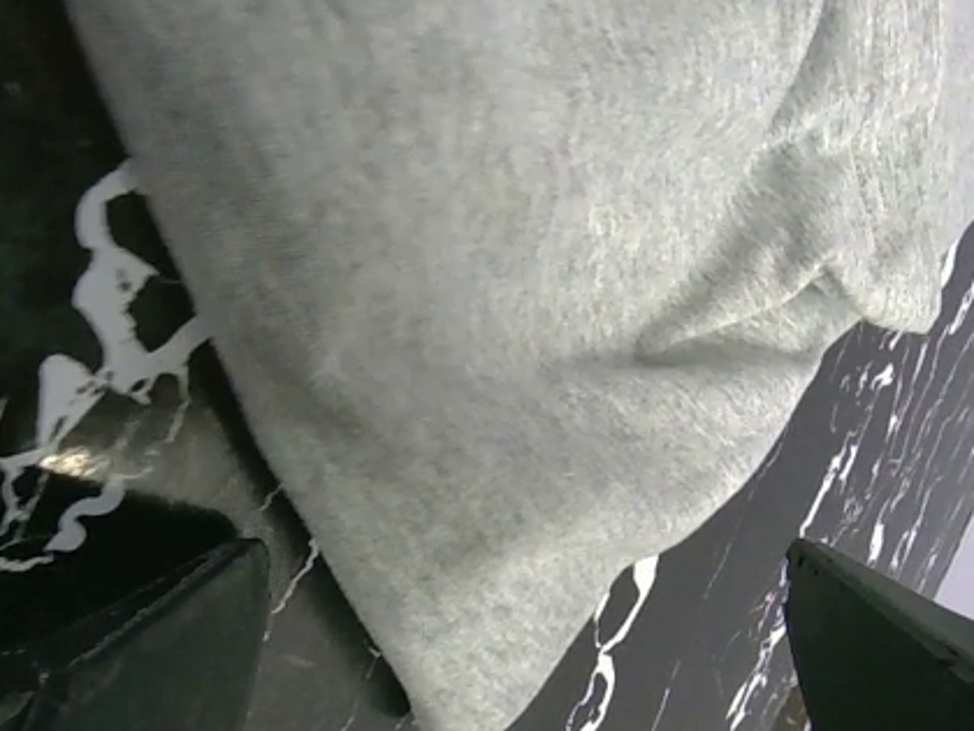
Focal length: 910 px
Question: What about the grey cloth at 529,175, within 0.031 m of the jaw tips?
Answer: No.

